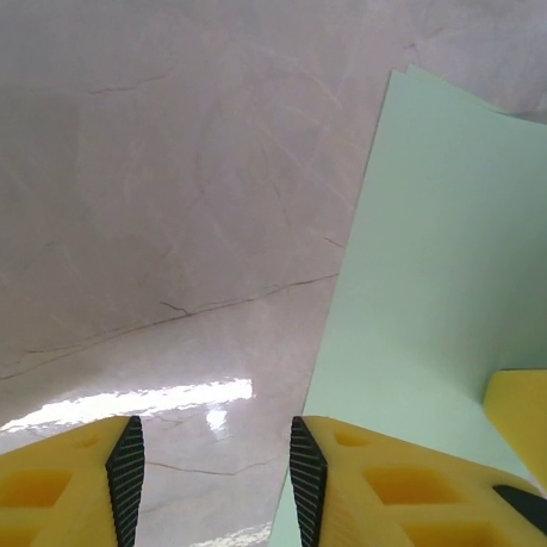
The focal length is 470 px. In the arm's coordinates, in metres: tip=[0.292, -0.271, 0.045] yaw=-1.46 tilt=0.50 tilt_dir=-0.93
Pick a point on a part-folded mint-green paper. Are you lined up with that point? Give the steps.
Part-folded mint-green paper: pixel (474, 240)
Going straight down, the gripper lands at: (169, 383)
Error right in the picture ≈ 0.103 m
Error up in the picture ≈ 0.029 m
Picture right, in the arm's axes = (cos(yaw), sin(yaw)) = (cos(-1.46), sin(-1.46)) = (0.111, -0.994)
Picture up, in the arm's axes = (-sin(yaw), cos(yaw)) = (0.994, 0.111)
Move = error right × picture right + error up × picture up = 0.103 × (0.111, -0.994) + 0.029 × (0.994, 0.111) = (0.040, -0.099) m
Goal = tip + move = (0.292, -0.271) + (0.040, -0.099) = (0.332, -0.370) m
Length of the move = √(0.040² + (-0.099)²) = 0.107 m
Lined up (within 0.02 m)? 0.107 ≥ 0.02, so no
